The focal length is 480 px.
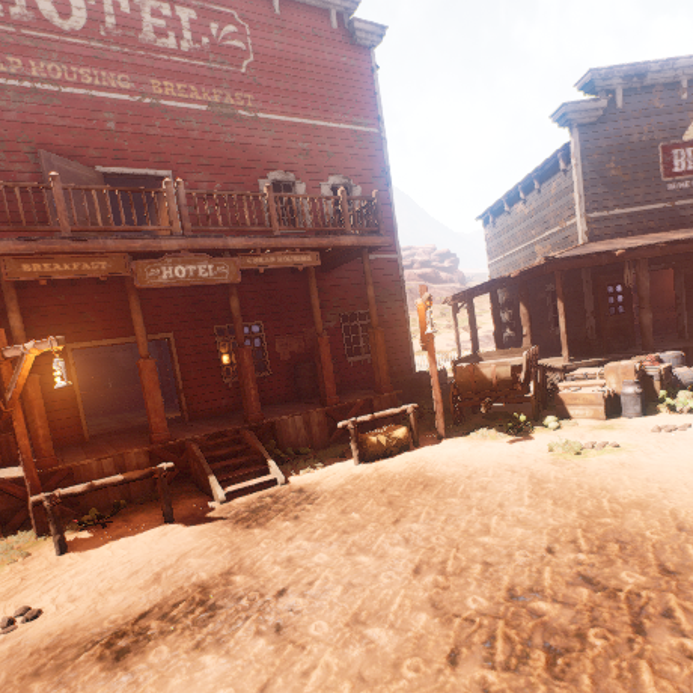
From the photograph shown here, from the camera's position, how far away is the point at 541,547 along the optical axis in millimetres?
4879

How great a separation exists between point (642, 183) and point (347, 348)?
995cm

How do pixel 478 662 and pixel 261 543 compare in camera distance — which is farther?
pixel 261 543

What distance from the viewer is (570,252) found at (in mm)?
13050

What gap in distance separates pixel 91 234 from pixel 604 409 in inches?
468

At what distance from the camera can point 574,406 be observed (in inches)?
419

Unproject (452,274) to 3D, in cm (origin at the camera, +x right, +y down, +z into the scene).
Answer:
(1470, -952, 6858)

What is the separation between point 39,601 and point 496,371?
864cm

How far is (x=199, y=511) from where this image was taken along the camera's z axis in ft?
25.3

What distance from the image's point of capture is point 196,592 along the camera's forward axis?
4.85 metres

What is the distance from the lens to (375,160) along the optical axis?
1636 centimetres

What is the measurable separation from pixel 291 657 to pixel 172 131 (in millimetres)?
12797

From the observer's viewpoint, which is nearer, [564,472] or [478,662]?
[478,662]

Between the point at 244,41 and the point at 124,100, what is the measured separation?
13.1 feet

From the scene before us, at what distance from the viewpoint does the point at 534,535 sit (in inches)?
205

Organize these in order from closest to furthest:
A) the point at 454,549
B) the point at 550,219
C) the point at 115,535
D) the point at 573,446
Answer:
the point at 454,549
the point at 115,535
the point at 573,446
the point at 550,219

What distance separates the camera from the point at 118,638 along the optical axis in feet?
13.9

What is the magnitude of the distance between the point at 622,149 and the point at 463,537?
13955 millimetres

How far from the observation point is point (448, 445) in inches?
390

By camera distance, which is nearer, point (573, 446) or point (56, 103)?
point (573, 446)

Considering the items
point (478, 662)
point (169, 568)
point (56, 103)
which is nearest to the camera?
point (478, 662)

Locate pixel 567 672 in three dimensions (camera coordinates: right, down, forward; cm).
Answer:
(149, 221, 306)

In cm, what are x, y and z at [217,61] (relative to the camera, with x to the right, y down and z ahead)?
(-345, -749, 1370)
